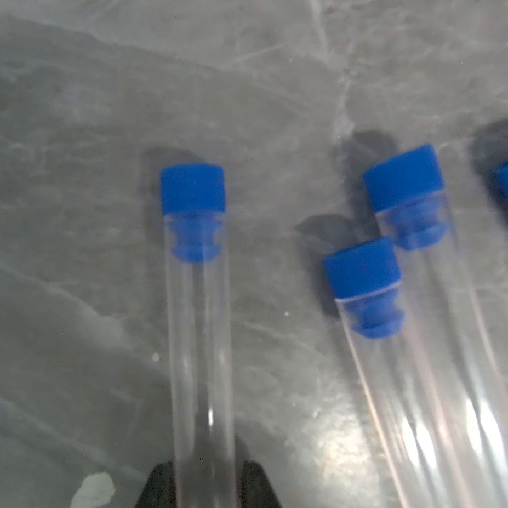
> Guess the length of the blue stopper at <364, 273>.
2.1 centimeters
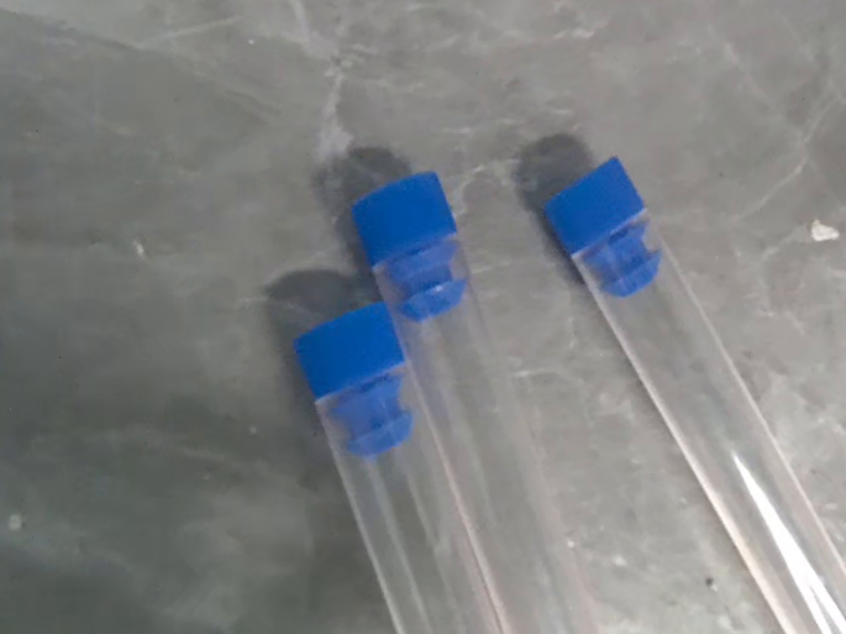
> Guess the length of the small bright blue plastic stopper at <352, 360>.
2.1 centimeters
